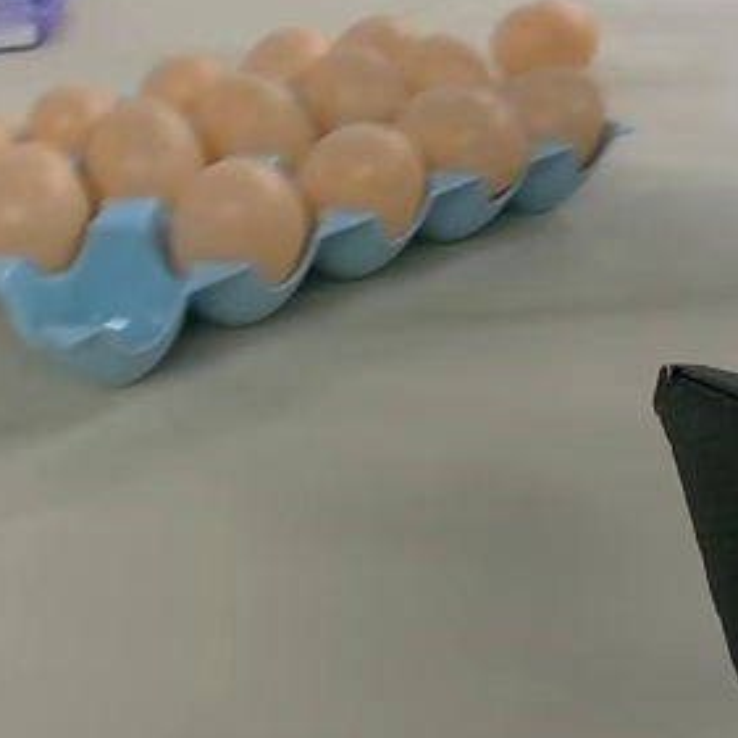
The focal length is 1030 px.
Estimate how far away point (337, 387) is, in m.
0.297
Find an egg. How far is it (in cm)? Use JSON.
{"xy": [30, 203], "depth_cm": 30.6}
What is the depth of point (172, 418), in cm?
28.6
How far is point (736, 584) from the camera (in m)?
0.088
